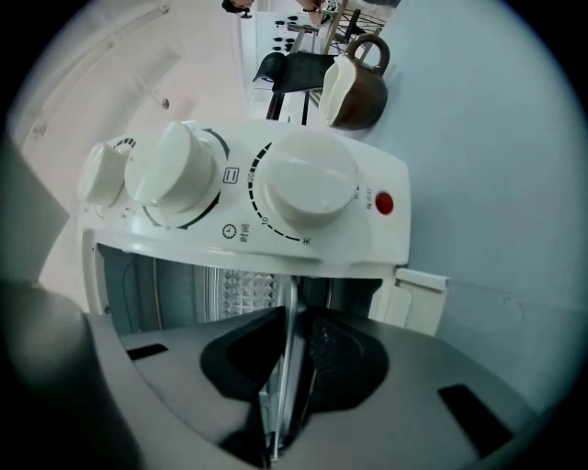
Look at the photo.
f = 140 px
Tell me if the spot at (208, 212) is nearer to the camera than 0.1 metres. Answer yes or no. Yes
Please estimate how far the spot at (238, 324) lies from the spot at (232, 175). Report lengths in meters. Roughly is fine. Roughly 0.08 metres.
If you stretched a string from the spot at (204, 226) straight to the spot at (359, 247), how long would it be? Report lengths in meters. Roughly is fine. That's roughly 0.08 metres.
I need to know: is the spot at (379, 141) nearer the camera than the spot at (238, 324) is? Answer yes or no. No
